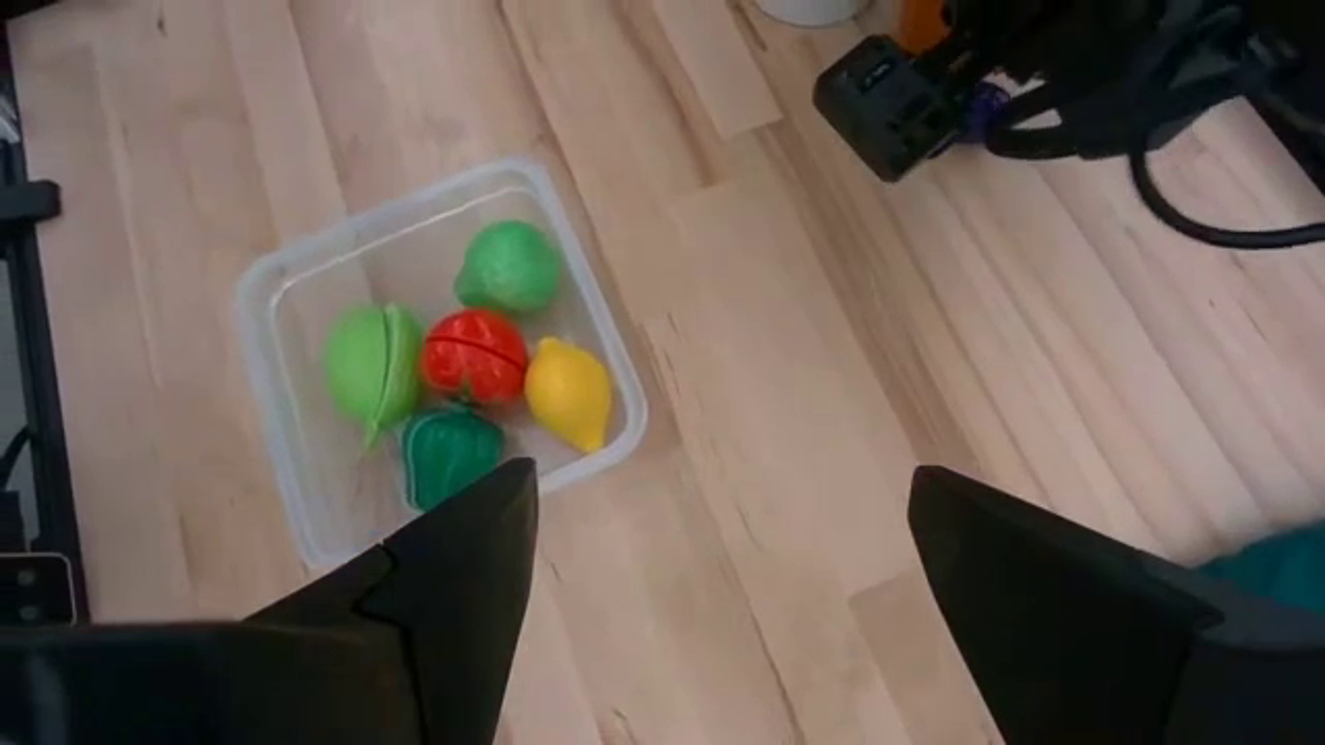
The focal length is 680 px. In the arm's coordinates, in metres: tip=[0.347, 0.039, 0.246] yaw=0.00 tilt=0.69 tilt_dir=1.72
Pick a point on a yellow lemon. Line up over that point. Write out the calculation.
Yellow lemon: pixel (570, 392)
Going straight down, the gripper lands at: (735, 568)
Error right in the image: about -0.079 m
Error up in the image: about 0.083 m
Image right, in the arm's axes = (cos(yaw), sin(yaw)) = (cos(0.00), sin(0.00)) = (1.000, 0.000)
Image up, in the arm's axes = (-sin(yaw), cos(yaw)) = (0.000, 1.000)
Move = error right * image right + error up * image up = -0.079 * (1.000, 0.000) + 0.083 * (0.000, 1.000) = (-0.079, 0.083) m
New position = tip + move = (0.347, 0.039) + (-0.079, 0.083) = (0.268, 0.122) m
Length of the move = sqrt((-0.079)^2 + 0.083^2) = 0.115 m
Lined up already (within 0.02 m)? 0.115 >= 0.02, so no
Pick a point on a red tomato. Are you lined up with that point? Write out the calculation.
Red tomato: pixel (479, 354)
Going straight down, the gripper lands at: (735, 568)
Error right in the image: about -0.121 m
Error up in the image: about 0.097 m
Image right, in the arm's axes = (cos(yaw), sin(yaw)) = (cos(0.00), sin(0.00)) = (1.000, 0.000)
Image up, in the arm's axes = (-sin(yaw), cos(yaw)) = (0.000, 1.000)
Move = error right * image right + error up * image up = -0.121 * (1.000, 0.000) + 0.097 * (0.000, 1.000) = (-0.121, 0.097) m
New position = tip + move = (0.347, 0.039) + (-0.121, 0.097) = (0.226, 0.136) m
Length of the move = sqrt((-0.121)^2 + 0.097^2) = 0.155 m
Lined up (within 0.02 m)? 0.155 >= 0.02, so no
